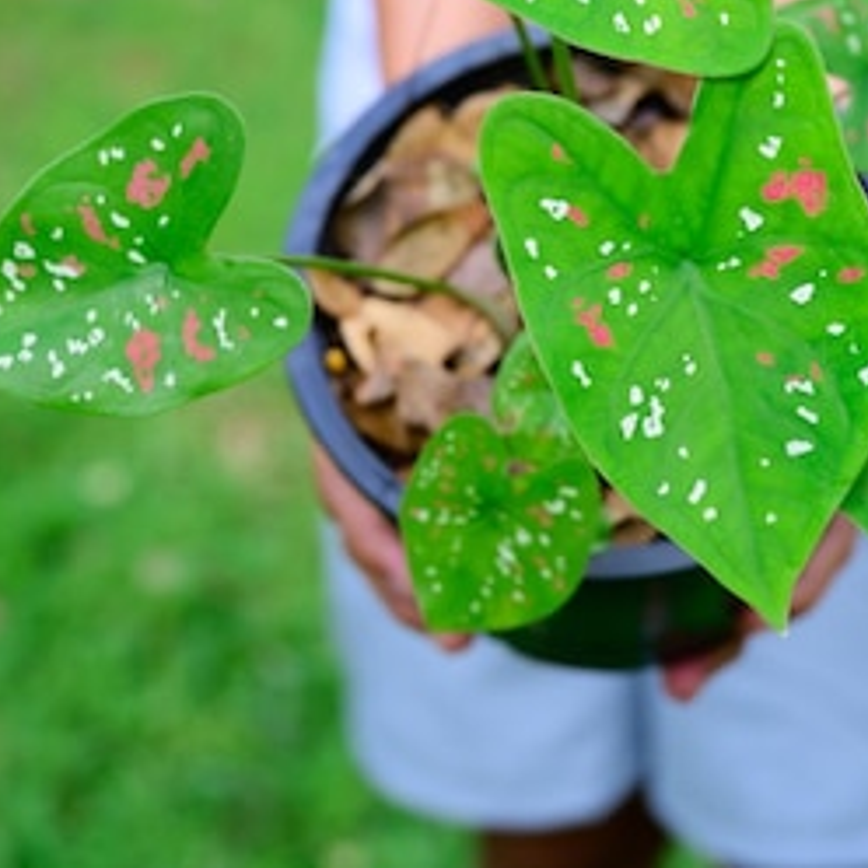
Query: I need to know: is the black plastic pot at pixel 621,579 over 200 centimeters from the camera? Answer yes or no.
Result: No.
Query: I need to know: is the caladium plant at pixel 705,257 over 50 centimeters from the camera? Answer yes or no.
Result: Yes.
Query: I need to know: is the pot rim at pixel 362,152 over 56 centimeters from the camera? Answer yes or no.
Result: Yes.
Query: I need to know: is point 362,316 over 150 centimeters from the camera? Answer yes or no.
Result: No.
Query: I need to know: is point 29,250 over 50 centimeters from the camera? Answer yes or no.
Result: Yes.
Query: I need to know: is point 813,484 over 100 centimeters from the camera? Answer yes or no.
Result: No.
